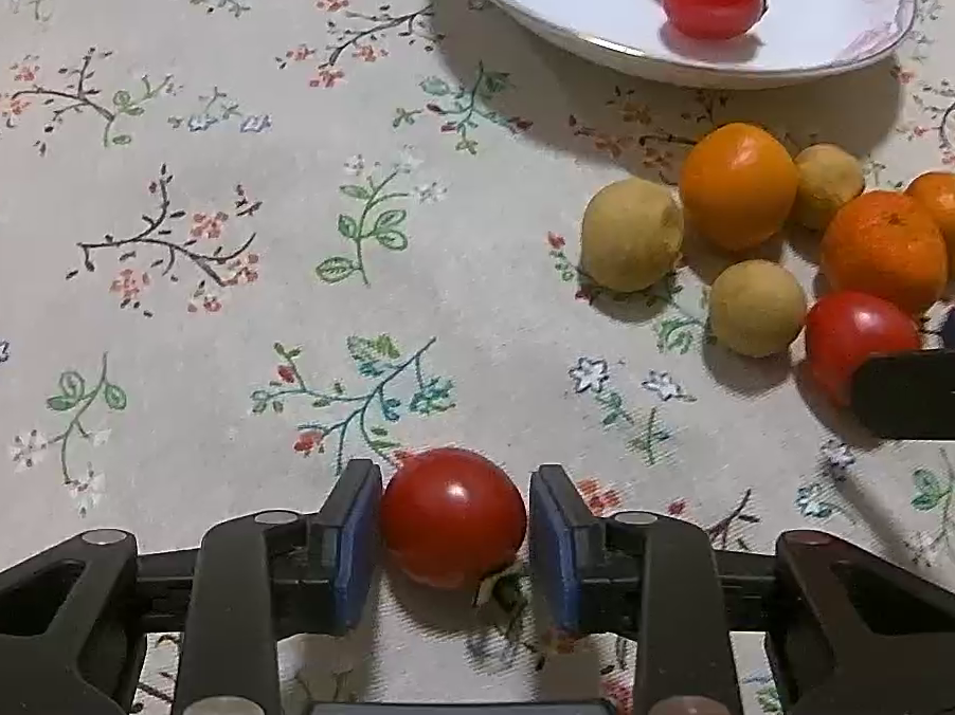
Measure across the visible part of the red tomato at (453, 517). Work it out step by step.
Real span ≈ 2.8 cm
Edges: (446, 589), (461, 448)
Span in the image = √((461 − 446)² + (589 − 448)²) = 142 px
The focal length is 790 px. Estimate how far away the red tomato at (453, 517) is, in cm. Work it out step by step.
Distance from the camera = focal length × real span / span in the image = 790 × 2.8 / 142 = 15.6 cm
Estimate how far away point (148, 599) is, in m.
0.09
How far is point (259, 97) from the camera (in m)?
0.25
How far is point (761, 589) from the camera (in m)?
0.10
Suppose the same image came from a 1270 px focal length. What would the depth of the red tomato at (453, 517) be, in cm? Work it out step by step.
Distance from the camera = focal length × real span / span in the image = 1270 × 2.8 / 142 = 25.0 cm
